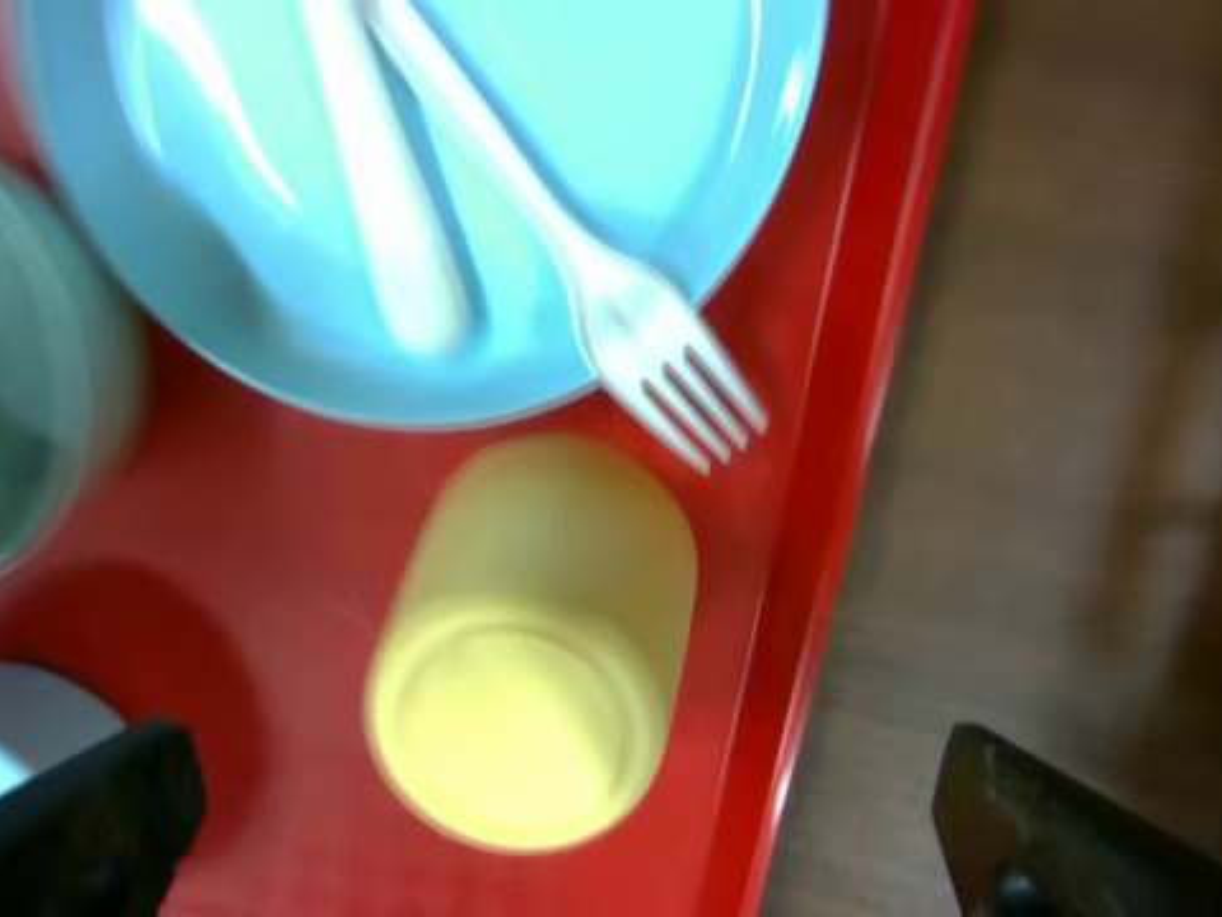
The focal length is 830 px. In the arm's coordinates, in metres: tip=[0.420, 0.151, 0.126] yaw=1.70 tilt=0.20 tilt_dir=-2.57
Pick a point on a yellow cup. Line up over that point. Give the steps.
Yellow cup: at (525, 673)
Going straight down, the gripper lands at: (592, 547)
Offset right in the image ≈ -0.010 m
Offset up in the image ≈ -0.016 m
Image right, in the arm's axes = (cos(yaw), sin(yaw)) = (cos(1.70), sin(1.70)) = (-0.129, 0.992)
Image up, in the arm's axes = (-sin(yaw), cos(yaw)) = (-0.992, -0.129)
Move = offset right × image right + offset up × image up = -0.010 × (-0.129, 0.992) + (-0.016) × (-0.992, -0.129) = (0.017, -0.008) m
Goal = tip + move = (0.420, 0.151) + (0.017, -0.008) = (0.437, 0.143) m
Length of the move = √(0.017² + (-0.008)²) = 0.019 m
Lined up before moving (within 0.02 m)? 0.019 < 0.02, so yes
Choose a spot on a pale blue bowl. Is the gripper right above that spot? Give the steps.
Pale blue bowl: at (650, 92)
Going straight down, the gripper lands at: (592, 547)
Offset right in the image ≈ 0.009 m
Offset up in the image ≈ 0.093 m
Image right, in the arm's axes = (cos(yaw), sin(yaw)) = (cos(1.70), sin(1.70)) = (-0.129, 0.992)
Image up, in the arm's axes = (-sin(yaw), cos(yaw)) = (-0.992, -0.129)
Move = offset right × image right + offset up × image up = 0.009 × (-0.129, 0.992) + 0.093 × (-0.992, -0.129) = (-0.093, -0.003) m
Goal = tip + move = (0.420, 0.151) + (-0.093, -0.003) = (0.327, 0.148) m
Length of the move = √((-0.093)² + (-0.003)²) = 0.093 m
Lined up (within 0.02 m)? 0.093 ≥ 0.02, so no
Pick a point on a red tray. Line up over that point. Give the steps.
Red tray: at (197, 599)
Going straight down, the gripper lands at: (592, 547)
Offset right in the image ≈ -0.124 m
Offset up in the image ≈ -0.046 m
Image right, in the arm's axes = (cos(yaw), sin(yaw)) = (cos(1.70), sin(1.70)) = (-0.129, 0.992)
Image up, in the arm's axes = (-sin(yaw), cos(yaw)) = (-0.992, -0.129)
Move = offset right × image right + offset up × image up = -0.124 × (-0.129, 0.992) + (-0.046) × (-0.992, -0.129) = (0.062, -0.117) m
Goal = tip + move = (0.420, 0.151) + (0.062, -0.117) = (0.482, 0.034) m
Length of the move = √(0.062² + (-0.117)²) = 0.132 m
Lined up before moving (within 0.02 m)? 0.132 ≥ 0.02, so no
